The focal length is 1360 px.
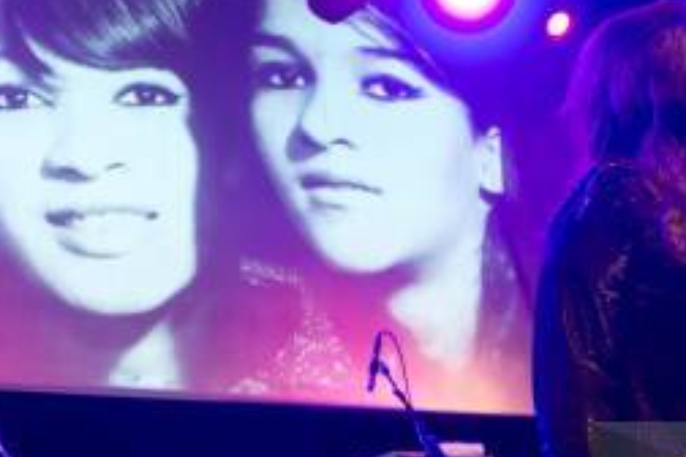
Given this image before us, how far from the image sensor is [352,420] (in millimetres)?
6952

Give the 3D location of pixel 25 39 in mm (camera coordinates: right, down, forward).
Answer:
(-1290, -768, 5743)

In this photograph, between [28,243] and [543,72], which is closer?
[28,243]

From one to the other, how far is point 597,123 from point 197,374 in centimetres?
340

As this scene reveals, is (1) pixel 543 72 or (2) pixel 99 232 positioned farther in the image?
(1) pixel 543 72

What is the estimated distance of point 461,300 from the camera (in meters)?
6.08

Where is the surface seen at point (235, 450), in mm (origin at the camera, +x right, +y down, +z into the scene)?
(-532, 1102, 6747)

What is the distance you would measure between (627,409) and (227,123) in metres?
4.09

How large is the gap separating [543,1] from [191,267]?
233 cm

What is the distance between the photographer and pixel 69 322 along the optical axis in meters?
5.44

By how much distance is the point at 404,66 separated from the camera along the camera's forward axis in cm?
636

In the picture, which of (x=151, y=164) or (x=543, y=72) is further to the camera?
(x=543, y=72)

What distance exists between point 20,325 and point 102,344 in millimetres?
319

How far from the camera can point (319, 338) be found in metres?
5.79

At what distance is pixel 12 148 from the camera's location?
5561 mm

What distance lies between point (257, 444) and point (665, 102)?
15.7ft

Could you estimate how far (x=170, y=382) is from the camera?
5.48 meters

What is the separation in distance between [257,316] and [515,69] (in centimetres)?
192

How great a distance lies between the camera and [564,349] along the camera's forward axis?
82.4 inches

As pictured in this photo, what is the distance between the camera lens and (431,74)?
6.42 m

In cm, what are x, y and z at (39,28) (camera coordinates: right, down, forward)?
(-124, -82, 579)
